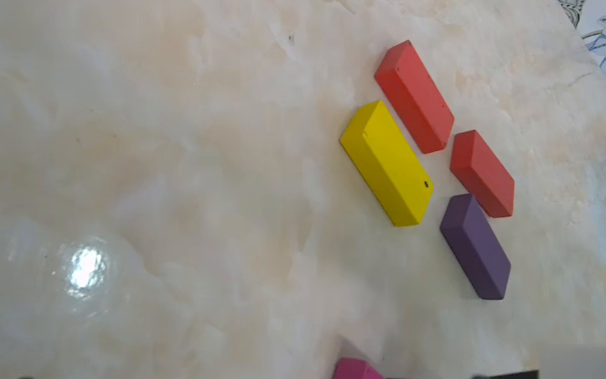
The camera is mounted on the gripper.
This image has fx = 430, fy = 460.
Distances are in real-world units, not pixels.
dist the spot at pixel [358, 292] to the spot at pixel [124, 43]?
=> 15 cm.
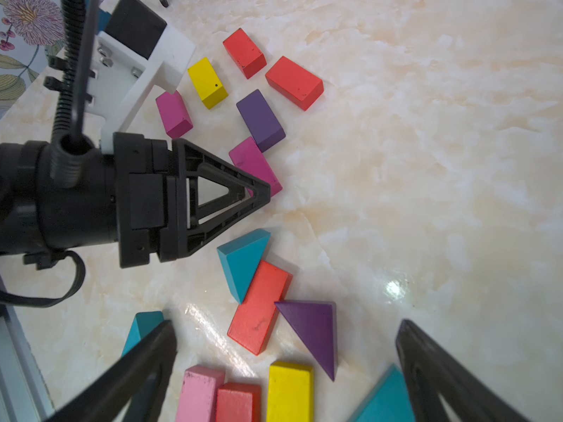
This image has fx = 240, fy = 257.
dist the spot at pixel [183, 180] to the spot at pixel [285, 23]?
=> 26 cm.
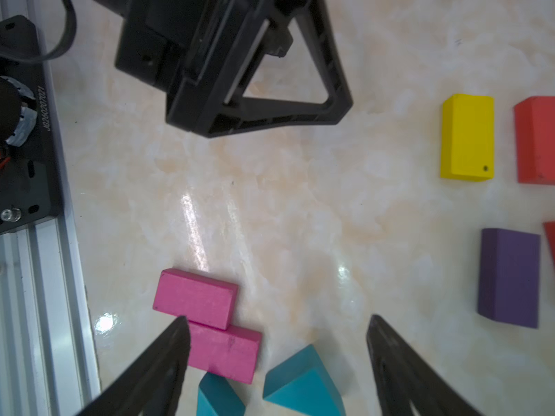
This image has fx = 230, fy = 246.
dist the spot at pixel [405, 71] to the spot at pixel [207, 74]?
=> 19 cm.
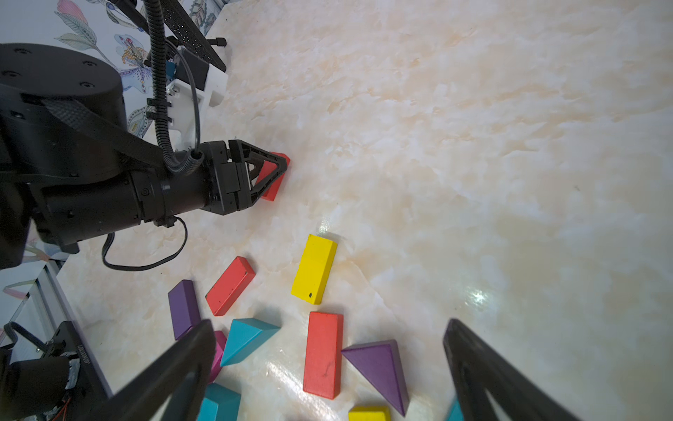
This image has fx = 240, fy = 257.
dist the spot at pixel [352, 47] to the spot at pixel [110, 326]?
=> 54 cm.
